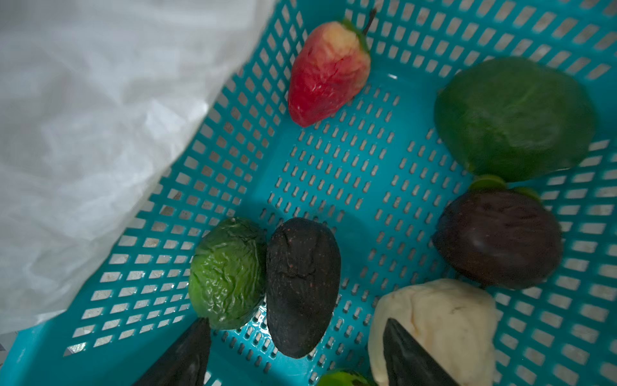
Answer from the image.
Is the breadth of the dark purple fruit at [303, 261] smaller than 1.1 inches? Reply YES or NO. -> NO.
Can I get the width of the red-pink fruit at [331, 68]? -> About 2.1 inches across.
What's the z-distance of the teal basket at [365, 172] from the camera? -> Around 7.3 inches.
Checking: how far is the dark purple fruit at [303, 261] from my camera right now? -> It's about 5.4 inches away.
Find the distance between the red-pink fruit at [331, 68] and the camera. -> 5.9 inches, roughly.
